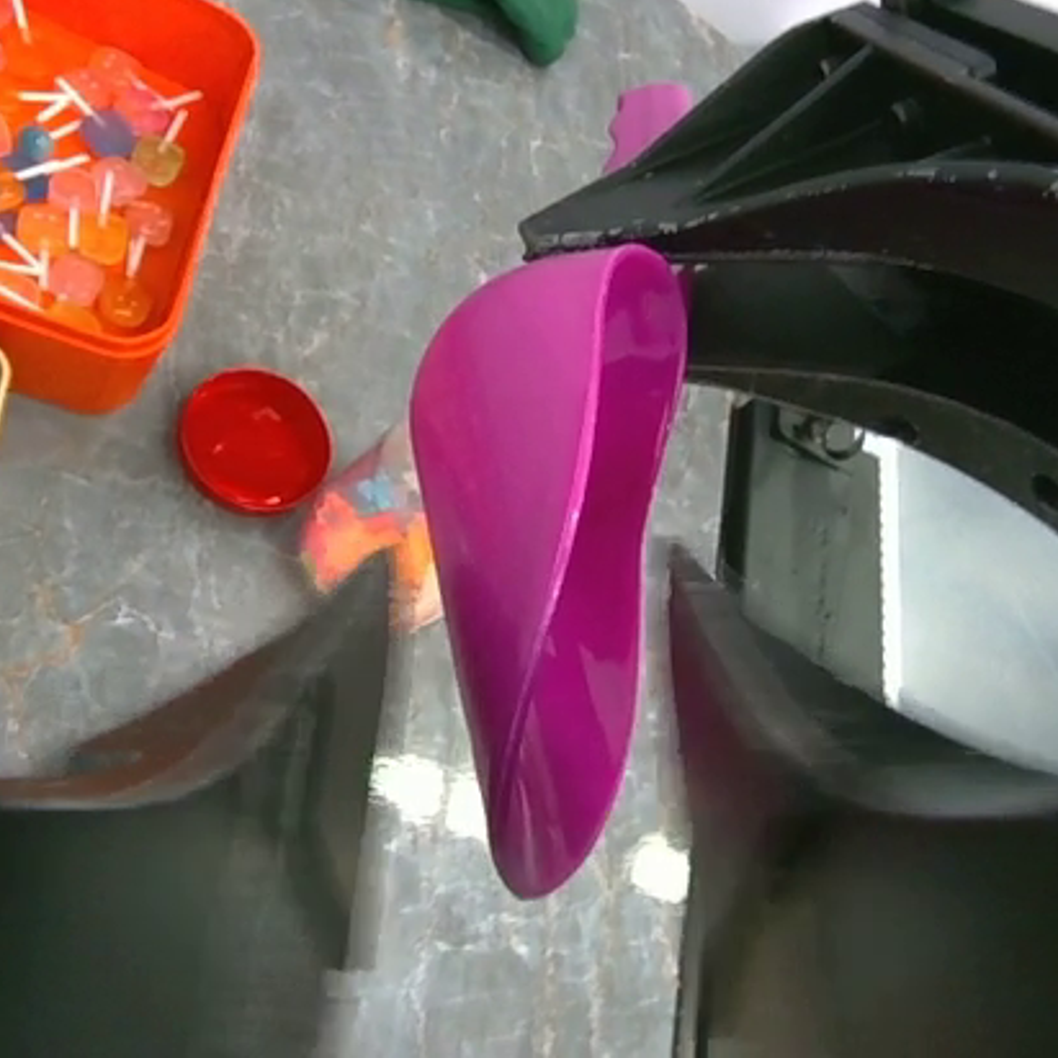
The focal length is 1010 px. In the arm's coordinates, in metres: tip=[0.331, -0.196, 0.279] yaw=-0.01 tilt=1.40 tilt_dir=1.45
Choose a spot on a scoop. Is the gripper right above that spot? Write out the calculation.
Scoop: pixel (549, 521)
Where the gripper would land: (526, 570)
Gap right in the image ≈ -0.004 m
Gap up in the image ≈ 0.002 m
Image right, in the arm's axes = (cos(yaw), sin(yaw)) = (cos(-0.01), sin(-0.01)) = (1.000, -0.010)
Image up, in the arm's axes = (-sin(yaw), cos(yaw)) = (0.010, 1.000)
Move = gap right × image right + gap up × image up = -0.004 × (1.000, -0.010) + 0.002 × (0.010, 1.000) = (-0.004, 0.002) m
Goal = tip + move = (0.331, -0.196) + (-0.004, 0.002) = (0.327, -0.194) m
Length of the move = √((-0.004)² + 0.002²) = 0.004 m
Lined up (within 0.02 m)? 0.004 < 0.02, so yes
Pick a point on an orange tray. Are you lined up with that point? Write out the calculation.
Orange tray: pixel (63, 351)
Where the gripper would land: (526, 570)
Gap right in the image ≈ -0.060 m
Gap up in the image ≈ 0.144 m
Image right, in the arm's axes = (cos(yaw), sin(yaw)) = (cos(-0.01), sin(-0.01)) = (1.000, -0.010)
Image up, in the arm's axes = (-sin(yaw), cos(yaw)) = (0.010, 1.000)
Move = gap right × image right + gap up × image up = -0.060 × (1.000, -0.010) + 0.144 × (0.010, 1.000) = (-0.059, 0.145) m
Goal = tip + move = (0.331, -0.196) + (-0.059, 0.145) = (0.272, -0.051) m
Length of the move = √((-0.059)² + 0.145²) = 0.157 m
Lined up (within 0.02 m)? 0.157 ≥ 0.02, so no
